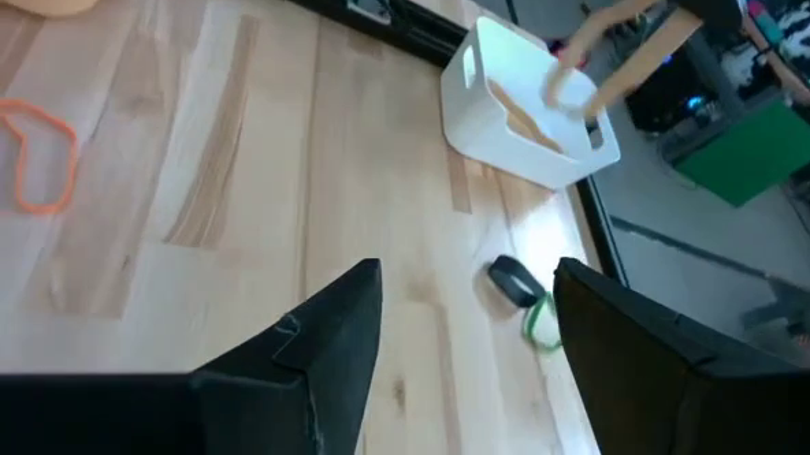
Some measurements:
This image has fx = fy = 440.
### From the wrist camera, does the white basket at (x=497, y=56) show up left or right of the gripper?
right

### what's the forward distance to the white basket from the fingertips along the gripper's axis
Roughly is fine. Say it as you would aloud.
seventeen inches

